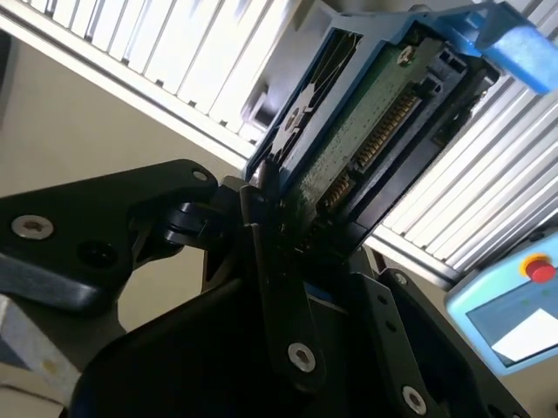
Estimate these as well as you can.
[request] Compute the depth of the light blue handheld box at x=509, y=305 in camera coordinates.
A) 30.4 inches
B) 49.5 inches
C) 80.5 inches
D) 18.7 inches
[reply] D)
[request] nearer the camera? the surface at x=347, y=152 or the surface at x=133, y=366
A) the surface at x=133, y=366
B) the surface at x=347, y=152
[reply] A)
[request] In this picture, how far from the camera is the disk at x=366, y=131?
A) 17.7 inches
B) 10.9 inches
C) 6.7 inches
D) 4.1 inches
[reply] D)
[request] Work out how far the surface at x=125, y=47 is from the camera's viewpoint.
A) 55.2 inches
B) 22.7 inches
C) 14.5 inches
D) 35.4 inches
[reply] C)
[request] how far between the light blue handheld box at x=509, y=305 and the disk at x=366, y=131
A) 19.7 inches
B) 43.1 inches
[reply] A)
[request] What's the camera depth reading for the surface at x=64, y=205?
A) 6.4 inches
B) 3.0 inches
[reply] B)
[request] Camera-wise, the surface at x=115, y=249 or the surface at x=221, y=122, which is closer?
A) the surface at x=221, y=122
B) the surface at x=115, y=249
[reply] B)
